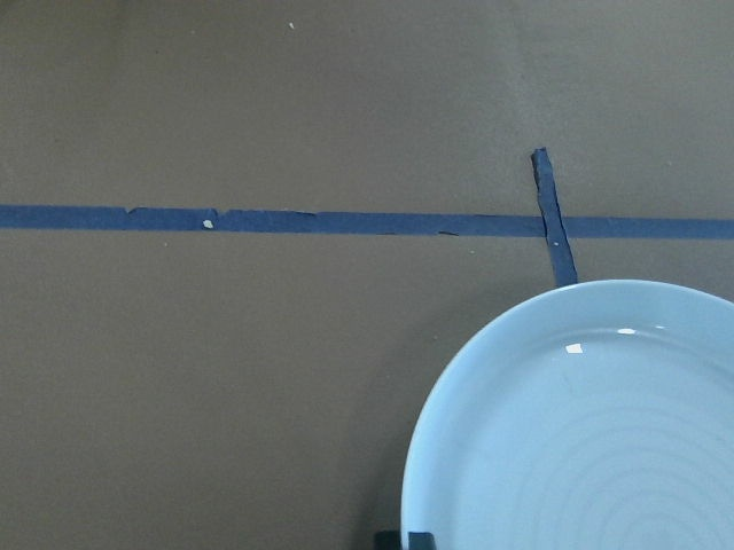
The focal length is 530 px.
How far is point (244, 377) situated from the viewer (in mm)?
179

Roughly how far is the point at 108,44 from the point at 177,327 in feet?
0.441

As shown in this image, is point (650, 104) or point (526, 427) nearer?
point (526, 427)

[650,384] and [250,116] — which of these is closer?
[650,384]

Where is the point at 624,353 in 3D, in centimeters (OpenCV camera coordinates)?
(9.2, 2.7, 19.1)

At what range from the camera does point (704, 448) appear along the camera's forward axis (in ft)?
0.615

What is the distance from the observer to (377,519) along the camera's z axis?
168 mm

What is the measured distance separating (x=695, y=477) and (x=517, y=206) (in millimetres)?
118

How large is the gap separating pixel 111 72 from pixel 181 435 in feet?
0.505

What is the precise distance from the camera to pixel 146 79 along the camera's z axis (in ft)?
0.734

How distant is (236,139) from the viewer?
21.8cm

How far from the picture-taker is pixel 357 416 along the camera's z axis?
179 mm

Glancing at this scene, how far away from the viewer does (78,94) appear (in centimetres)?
21.6

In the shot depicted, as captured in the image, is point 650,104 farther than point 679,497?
Yes

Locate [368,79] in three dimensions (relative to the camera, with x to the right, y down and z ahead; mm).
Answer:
(1, -90, 241)

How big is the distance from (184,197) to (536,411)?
150 mm

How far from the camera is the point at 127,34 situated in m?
0.232

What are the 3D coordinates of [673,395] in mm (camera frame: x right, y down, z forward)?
(110, 42, 191)

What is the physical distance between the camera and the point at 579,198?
0.758 ft

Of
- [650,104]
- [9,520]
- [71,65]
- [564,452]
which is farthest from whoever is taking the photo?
[650,104]

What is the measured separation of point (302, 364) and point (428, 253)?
6.6cm

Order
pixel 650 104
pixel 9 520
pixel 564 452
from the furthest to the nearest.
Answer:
pixel 650 104, pixel 564 452, pixel 9 520

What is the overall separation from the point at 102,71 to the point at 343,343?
0.153m
